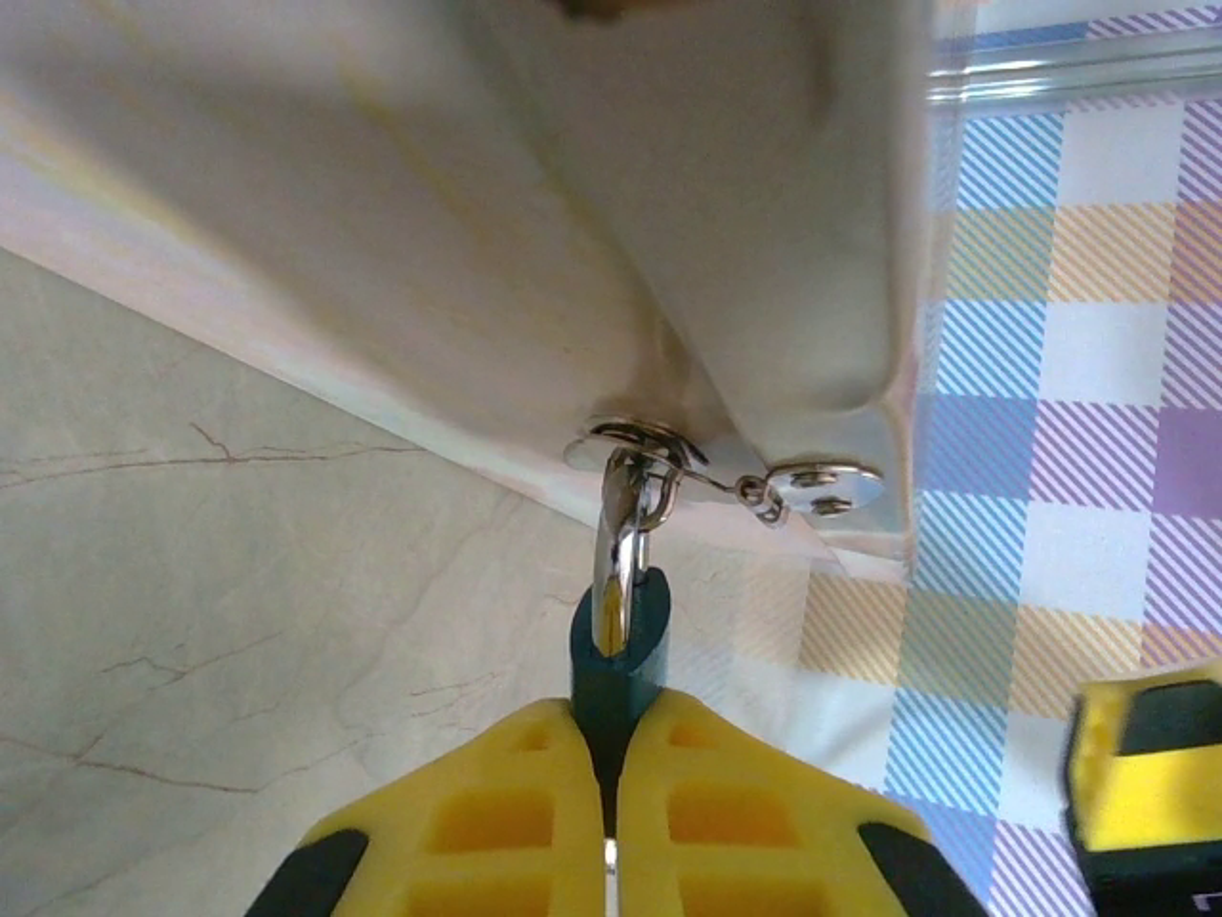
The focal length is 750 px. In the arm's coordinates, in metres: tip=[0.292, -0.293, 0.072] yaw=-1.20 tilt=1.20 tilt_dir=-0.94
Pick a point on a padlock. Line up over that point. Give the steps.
Padlock: pixel (623, 646)
Spot straight below the gripper: (275, 668)
Gap right in the picture ≈ -0.005 m (measured parallel to the ground, though from here the point appears right of the landing spot)
Gap up in the picture ≈ 0.016 m
Picture right, in the arm's axes = (cos(yaw), sin(yaw)) = (cos(-1.20), sin(-1.20)) = (0.362, -0.932)
Picture up, in the arm's axes = (-sin(yaw), cos(yaw)) = (0.932, 0.362)
Move = gap right × picture right + gap up × picture up = -0.005 × (0.362, -0.932) + 0.016 × (0.932, 0.362) = (0.013, 0.010) m
New position = tip + move = (0.292, -0.293) + (0.013, 0.010) = (0.305, -0.283) m
Length of the move = √(0.013² + 0.010²) = 0.016 m
Lined up already (within 0.02 m)? 0.016 < 0.02, so yes
